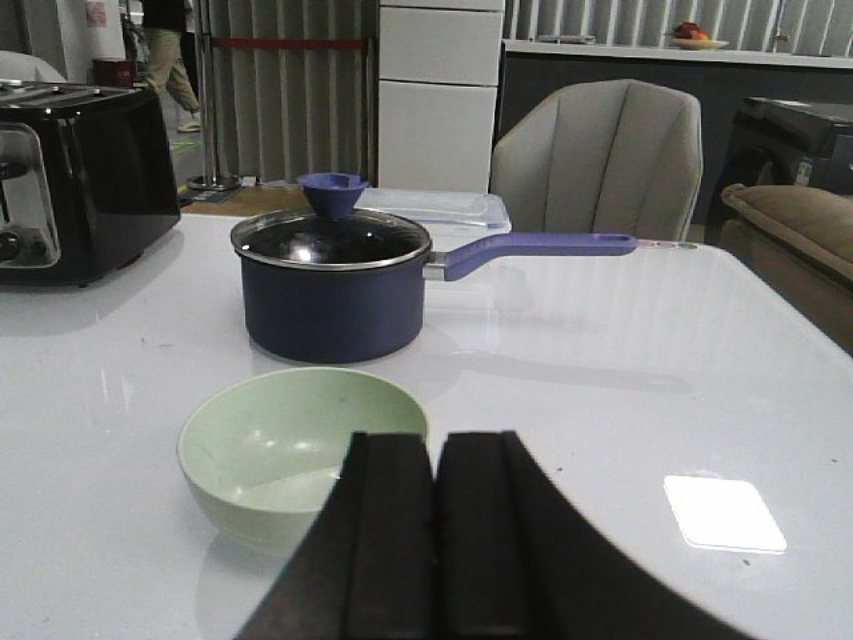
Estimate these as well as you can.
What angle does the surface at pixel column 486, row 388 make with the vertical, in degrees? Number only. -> 90
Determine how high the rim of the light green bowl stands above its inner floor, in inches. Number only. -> 2.1
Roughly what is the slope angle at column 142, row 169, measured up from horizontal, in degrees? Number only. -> 88
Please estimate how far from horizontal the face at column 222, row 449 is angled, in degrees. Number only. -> 76
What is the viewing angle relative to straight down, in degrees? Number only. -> 66
